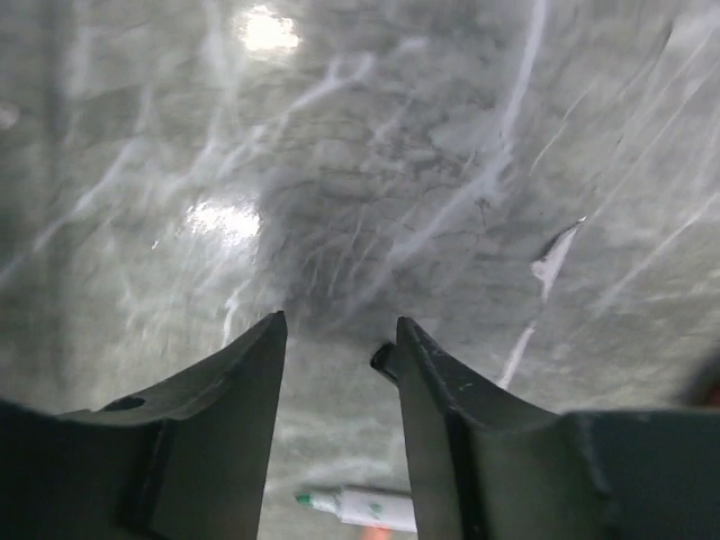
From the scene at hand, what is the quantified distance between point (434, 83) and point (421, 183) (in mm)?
29

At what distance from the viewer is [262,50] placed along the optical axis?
12.1 cm

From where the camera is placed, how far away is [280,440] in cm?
18.5

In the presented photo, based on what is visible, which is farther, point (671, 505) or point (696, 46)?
point (696, 46)

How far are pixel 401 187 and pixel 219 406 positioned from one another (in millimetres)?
87

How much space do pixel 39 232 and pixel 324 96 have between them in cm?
10.3

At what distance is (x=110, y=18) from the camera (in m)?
0.117

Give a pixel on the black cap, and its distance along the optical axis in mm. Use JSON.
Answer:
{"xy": [385, 360], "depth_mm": 166}

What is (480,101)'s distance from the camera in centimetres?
12.8

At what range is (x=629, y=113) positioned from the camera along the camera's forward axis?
131 mm

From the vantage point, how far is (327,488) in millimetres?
199

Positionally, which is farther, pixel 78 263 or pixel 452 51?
pixel 78 263

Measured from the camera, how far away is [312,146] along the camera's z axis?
133mm

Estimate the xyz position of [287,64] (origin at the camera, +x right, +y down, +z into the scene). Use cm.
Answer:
(-2.0, -5.8, 12.3)

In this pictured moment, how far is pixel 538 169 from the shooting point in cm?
13.7

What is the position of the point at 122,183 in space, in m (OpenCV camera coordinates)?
(-0.074, -0.028, 0.136)

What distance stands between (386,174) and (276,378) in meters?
0.070
